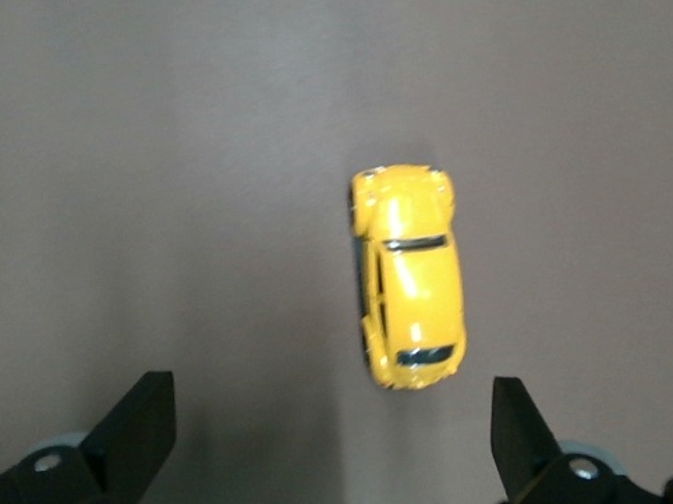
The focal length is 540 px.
> Can you tell how far the yellow beetle car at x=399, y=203 is from the camera? A rough figure will do.
0.24 m.
> Should the end effector go left or right so it's aligned with the yellow beetle car?
Right.
> on the wrist cam picture how far up or down is the yellow beetle car from where the fingers aim
A rough figure will do.
Up: 0.05 m.
